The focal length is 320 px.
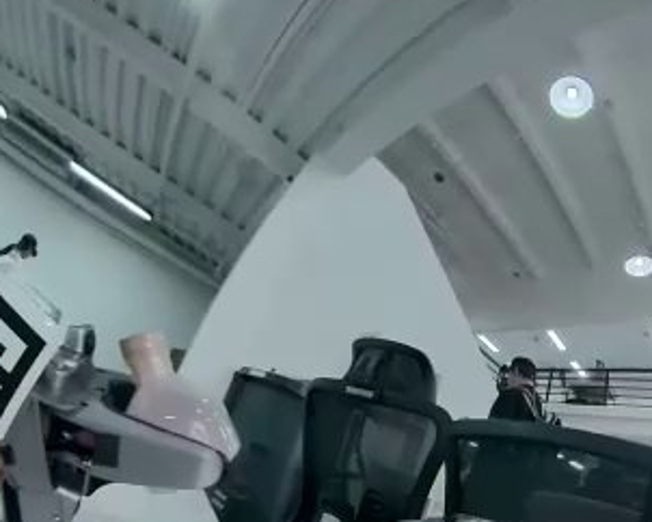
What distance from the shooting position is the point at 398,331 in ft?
9.314

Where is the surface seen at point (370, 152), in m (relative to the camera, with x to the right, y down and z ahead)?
(0.223, -0.620, 1.900)

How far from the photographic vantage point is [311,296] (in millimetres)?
2223

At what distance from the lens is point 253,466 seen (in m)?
1.264

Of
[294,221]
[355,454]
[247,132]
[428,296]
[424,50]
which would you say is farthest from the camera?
[428,296]

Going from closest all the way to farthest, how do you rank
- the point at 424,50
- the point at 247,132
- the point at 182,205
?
the point at 424,50 < the point at 247,132 < the point at 182,205

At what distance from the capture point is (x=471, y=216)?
5937mm

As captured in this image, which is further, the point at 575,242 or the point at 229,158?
the point at 575,242

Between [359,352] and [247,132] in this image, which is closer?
[359,352]

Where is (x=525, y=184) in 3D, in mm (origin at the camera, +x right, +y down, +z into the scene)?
(3299, -1525, 5056)

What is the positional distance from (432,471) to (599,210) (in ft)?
19.677

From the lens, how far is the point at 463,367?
3.341m

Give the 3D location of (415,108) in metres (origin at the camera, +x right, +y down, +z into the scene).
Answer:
(0.378, -0.744, 1.540)

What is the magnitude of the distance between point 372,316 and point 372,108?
1545mm

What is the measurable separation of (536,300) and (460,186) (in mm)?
2846

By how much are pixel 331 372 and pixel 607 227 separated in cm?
564.5

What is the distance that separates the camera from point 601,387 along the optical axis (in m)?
3.858

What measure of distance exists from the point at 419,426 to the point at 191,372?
4.249 ft

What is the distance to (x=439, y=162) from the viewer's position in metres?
5.408

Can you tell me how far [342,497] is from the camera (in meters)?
0.781

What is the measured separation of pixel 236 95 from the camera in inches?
93.56

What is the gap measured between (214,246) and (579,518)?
4.516 metres

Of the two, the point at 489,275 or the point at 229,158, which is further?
the point at 489,275
